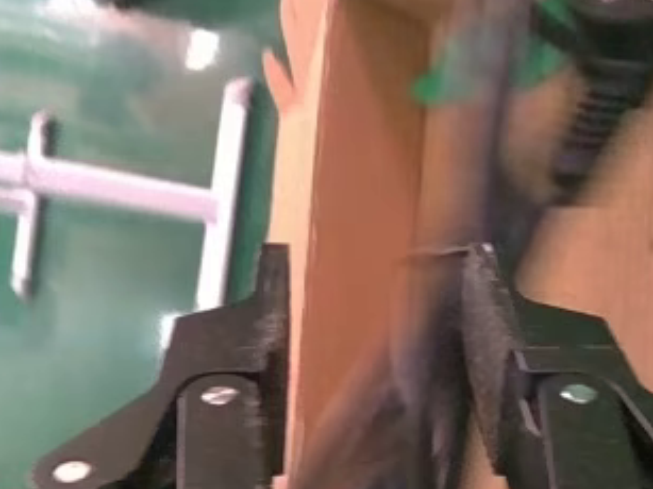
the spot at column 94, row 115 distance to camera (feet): 7.5
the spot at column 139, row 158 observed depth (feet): 6.9
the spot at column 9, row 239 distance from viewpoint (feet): 8.5
